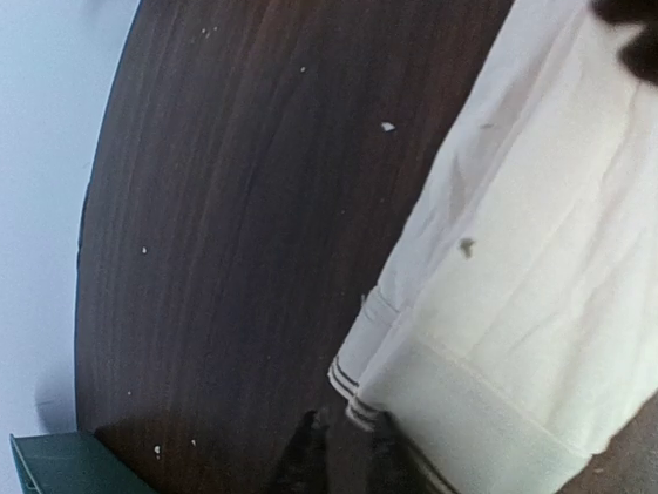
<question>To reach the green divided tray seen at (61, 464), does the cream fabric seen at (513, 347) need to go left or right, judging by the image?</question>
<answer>left</answer>
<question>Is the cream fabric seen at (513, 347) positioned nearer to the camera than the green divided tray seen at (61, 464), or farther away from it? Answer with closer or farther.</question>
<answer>closer</answer>
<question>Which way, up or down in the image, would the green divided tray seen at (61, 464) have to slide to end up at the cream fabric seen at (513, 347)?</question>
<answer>up</answer>
